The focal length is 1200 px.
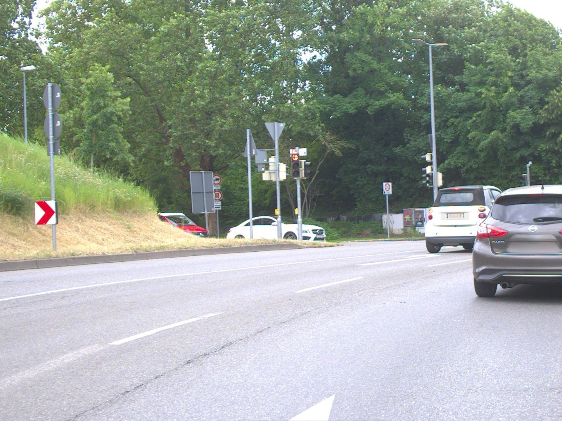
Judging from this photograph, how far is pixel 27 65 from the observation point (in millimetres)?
56210

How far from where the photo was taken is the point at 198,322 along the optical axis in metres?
13.6

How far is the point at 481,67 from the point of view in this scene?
6113 cm

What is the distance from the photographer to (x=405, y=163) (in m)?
70.3

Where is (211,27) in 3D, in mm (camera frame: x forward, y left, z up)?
(63691, 3643, 9643)

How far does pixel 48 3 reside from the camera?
55828mm

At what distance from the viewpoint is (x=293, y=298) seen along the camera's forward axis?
16.6 m

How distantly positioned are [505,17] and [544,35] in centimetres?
469

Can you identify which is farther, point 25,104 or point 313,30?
point 313,30

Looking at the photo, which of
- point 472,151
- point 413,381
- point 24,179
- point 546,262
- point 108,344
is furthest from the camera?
point 472,151

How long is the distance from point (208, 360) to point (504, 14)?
59505 mm

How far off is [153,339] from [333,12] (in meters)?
58.3

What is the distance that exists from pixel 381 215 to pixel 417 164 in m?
3.62

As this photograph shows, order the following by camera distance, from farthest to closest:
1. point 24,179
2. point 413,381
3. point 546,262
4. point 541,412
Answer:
point 24,179 → point 546,262 → point 413,381 → point 541,412

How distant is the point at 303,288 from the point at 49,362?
792 centimetres

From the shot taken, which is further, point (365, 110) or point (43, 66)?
point (365, 110)

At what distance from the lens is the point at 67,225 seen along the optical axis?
25.1 meters

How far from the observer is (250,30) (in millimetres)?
62472

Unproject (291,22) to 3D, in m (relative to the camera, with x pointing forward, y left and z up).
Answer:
(66.53, -0.59, 10.32)

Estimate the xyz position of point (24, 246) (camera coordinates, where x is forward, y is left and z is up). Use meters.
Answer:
(27.18, 5.77, -0.81)

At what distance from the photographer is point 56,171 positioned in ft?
105

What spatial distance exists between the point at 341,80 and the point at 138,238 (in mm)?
37381

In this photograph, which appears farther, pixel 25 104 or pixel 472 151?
pixel 472 151
